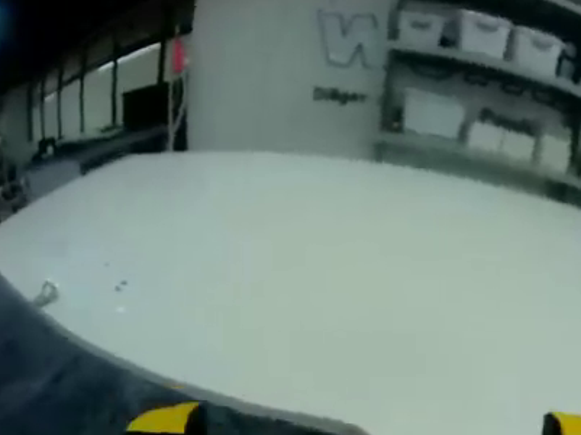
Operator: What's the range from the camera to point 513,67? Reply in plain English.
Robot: In this image, the depth of point 513,67 is roughly 120.5cm.
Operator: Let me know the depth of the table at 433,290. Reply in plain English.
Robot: In this image, the depth of the table at 433,290 is roughly 24.1cm.
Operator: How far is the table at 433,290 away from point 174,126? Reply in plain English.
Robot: The Euclidean distance from the table at 433,290 to point 174,126 measures 271.1cm.
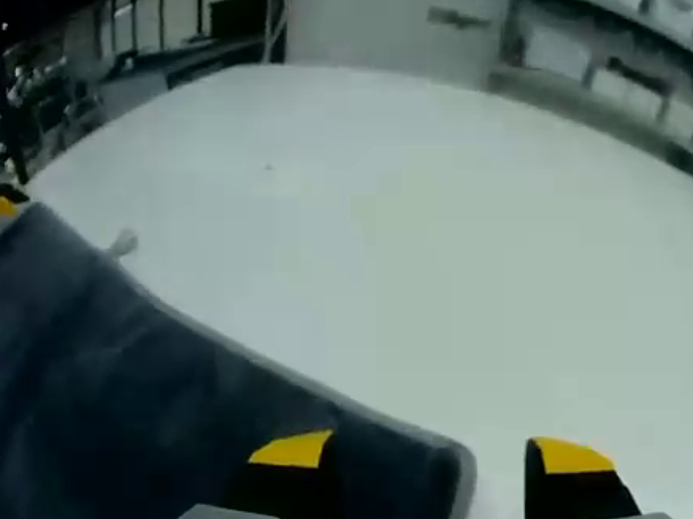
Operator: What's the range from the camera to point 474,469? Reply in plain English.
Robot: In this image, the depth of point 474,469 is roughly 13.4cm.
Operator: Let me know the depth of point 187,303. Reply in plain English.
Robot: In this image, the depth of point 187,303 is roughly 22.9cm.
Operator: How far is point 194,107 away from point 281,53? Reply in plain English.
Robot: The Euclidean distance from point 194,107 to point 281,53 measures 234.3cm.
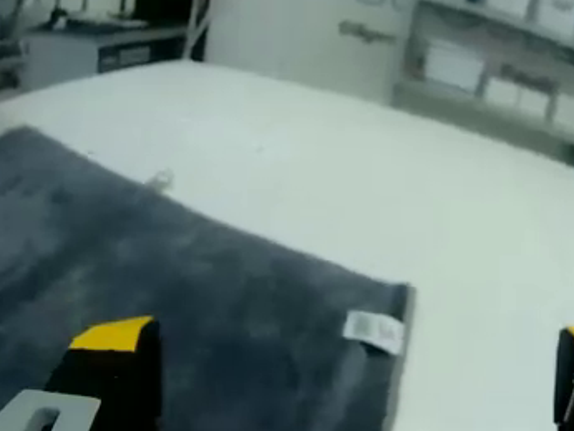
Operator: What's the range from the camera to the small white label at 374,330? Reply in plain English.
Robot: In this image, the depth of the small white label at 374,330 is roughly 27.8cm.
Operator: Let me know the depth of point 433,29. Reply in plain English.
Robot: In this image, the depth of point 433,29 is roughly 215.5cm.
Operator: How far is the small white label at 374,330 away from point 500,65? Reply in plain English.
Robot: The Euclidean distance from the small white label at 374,330 to point 500,65 measures 262.4cm.
